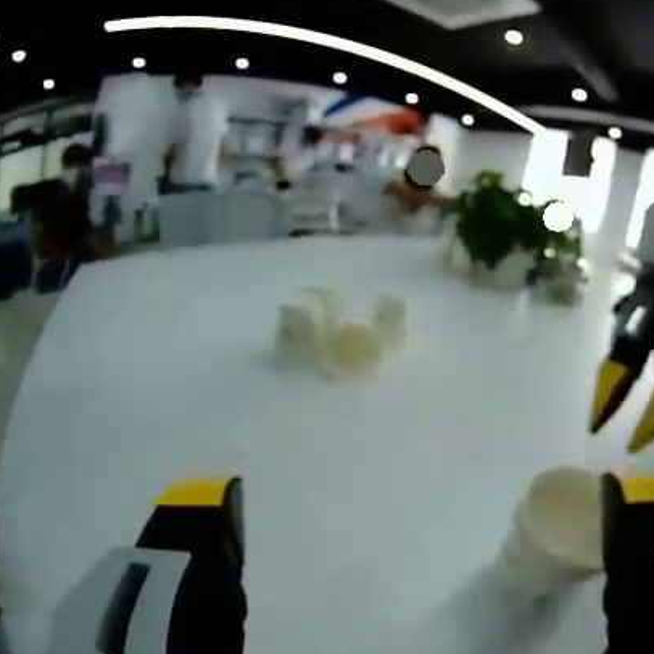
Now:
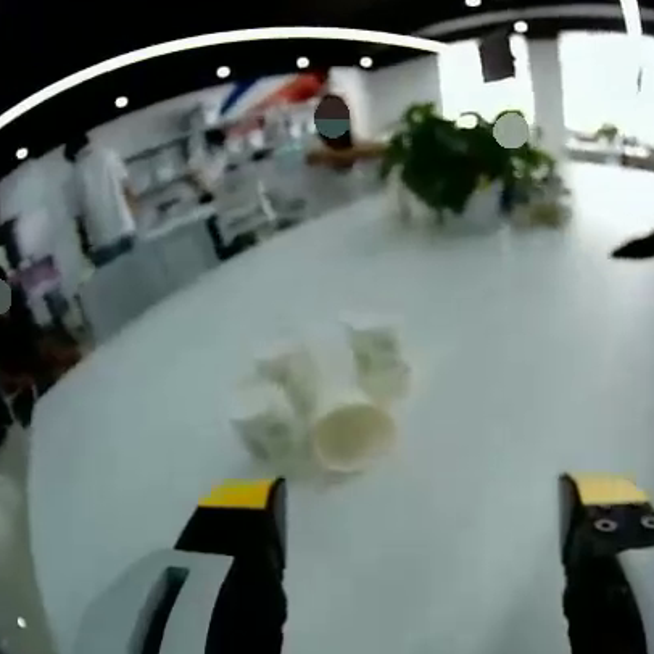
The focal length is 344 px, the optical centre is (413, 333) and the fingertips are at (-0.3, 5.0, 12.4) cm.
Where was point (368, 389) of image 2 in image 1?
[375, 328]
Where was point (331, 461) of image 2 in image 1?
[333, 365]
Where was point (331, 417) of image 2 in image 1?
[347, 329]
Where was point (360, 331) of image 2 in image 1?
[384, 296]
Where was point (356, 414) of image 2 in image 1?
[365, 336]
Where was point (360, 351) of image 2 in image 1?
[378, 312]
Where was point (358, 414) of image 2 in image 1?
[366, 336]
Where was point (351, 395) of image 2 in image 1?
[366, 326]
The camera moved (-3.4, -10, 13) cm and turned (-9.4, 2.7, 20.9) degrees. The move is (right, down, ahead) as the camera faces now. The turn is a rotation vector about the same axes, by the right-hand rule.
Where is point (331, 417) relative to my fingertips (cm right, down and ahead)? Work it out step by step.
Match in image 1: (347, 329)
Lens distortion: small
Without the rotation = (347, 329) rotated by (9.4, -2.7, -20.9) degrees = (322, 300)
Parallax in y = 300 − 417 = -117 px
Pixels from centre = 300 − 333 = -33 px
Depth = (focal length × move down − pixels from centre × move ahead) / parallax = (344 × (-10) − (-33) × 13) / (-117) = (-3440 − (-429)) / (-117) = -3011 / (-117) = 25.7 cm
Right of the camera ≈ -6.4 cm
Down from the camera ≈ 6.5 cm
Offset = (right, down, depth) − fingertips = (-6.4, 6.5, 25.7) − (-0.3, 5.0, 12.4) = (-6.1, 1.5, 13.3) cm
Is that point where the fingertips would close? no
